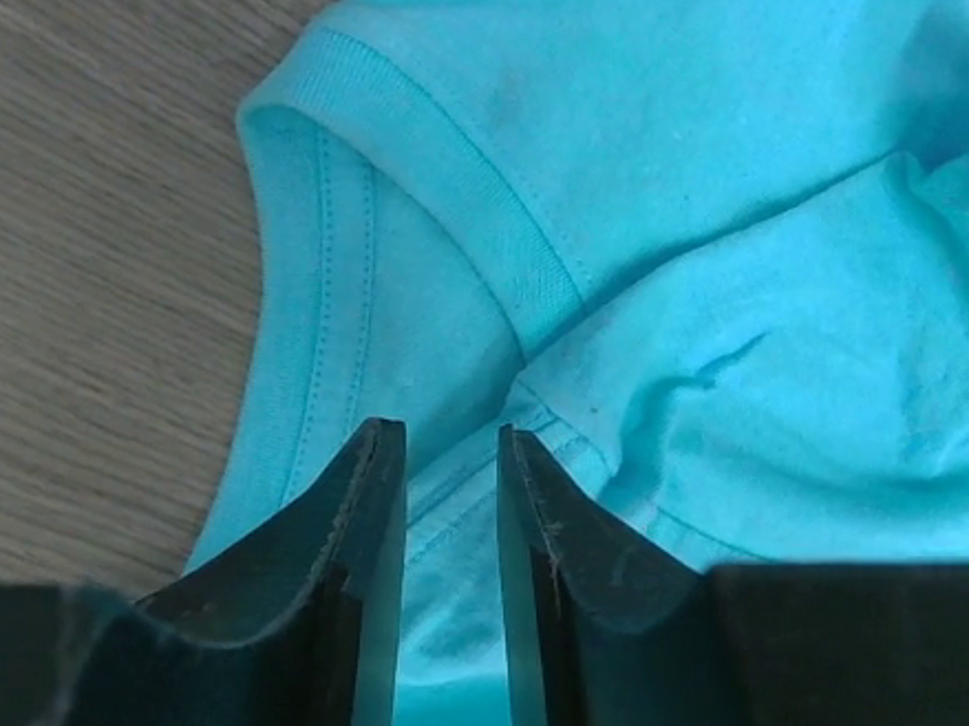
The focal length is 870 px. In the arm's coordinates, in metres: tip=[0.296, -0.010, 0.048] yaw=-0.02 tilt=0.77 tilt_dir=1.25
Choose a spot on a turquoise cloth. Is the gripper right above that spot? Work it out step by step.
Turquoise cloth: pixel (738, 164)
Going straight down, the gripper lands at: (409, 408)
Gap right in the picture ≈ 0.074 m
Gap up in the picture ≈ 0.050 m
Picture right, in the arm's axes = (cos(yaw), sin(yaw)) = (cos(-0.02), sin(-0.02)) = (1.000, -0.020)
Picture up, in the arm's axes = (-sin(yaw), cos(yaw)) = (0.020, 1.000)
Move = gap right × picture right + gap up × picture up = 0.074 × (1.000, -0.020) + 0.050 × (0.020, 1.000) = (0.075, 0.049) m
New position = tip + move = (0.296, -0.010) + (0.075, 0.049) = (0.371, 0.039) m
Length of the move = √(0.075² + 0.049²) = 0.090 m
Lined up (within 0.02 m)? 0.090 ≥ 0.02, so no
